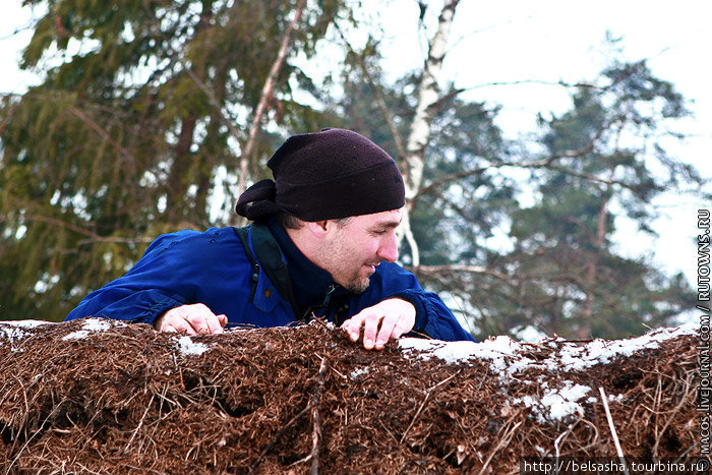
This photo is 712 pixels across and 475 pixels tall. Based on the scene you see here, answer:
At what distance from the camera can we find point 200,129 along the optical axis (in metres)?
9.62

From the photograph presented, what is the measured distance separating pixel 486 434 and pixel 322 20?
7.69 metres

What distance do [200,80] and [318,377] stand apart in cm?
716

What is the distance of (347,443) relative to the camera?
7.40ft

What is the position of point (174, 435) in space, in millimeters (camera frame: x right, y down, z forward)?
(-575, 629, 2305)

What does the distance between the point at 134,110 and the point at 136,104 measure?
312mm

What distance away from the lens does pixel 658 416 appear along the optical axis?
214 centimetres

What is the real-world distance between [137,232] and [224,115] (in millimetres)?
1846

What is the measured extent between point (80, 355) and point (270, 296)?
39.1 inches

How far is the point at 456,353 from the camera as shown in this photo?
8.03ft

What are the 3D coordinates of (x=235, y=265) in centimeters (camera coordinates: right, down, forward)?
(-56, 13, 337)

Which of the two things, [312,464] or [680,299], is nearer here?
[312,464]

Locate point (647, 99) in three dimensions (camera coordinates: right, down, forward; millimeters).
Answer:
(4292, -2038, 10711)

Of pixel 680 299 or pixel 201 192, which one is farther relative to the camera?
pixel 680 299

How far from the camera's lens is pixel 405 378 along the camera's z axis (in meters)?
2.37

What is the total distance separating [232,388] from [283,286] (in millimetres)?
989

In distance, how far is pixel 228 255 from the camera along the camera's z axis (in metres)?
3.39

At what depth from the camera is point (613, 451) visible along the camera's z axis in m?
2.09

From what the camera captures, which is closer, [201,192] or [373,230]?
[373,230]

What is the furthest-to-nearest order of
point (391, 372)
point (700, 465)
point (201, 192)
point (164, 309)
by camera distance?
point (201, 192) > point (164, 309) > point (391, 372) > point (700, 465)

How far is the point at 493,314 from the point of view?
9742 mm

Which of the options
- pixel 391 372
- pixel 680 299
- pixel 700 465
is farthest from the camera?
pixel 680 299

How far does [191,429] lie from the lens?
230 centimetres
